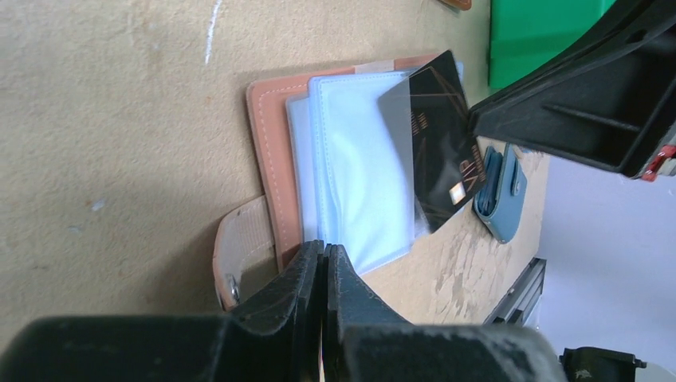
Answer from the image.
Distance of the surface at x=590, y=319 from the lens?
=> approximately 64.0 cm
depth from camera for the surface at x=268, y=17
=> approximately 12.4 cm
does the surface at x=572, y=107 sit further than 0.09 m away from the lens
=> yes
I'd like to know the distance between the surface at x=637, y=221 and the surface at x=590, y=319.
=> approximately 20.6 cm
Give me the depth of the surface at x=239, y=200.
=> approximately 12.5 cm
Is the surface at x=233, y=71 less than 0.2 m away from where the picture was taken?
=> yes
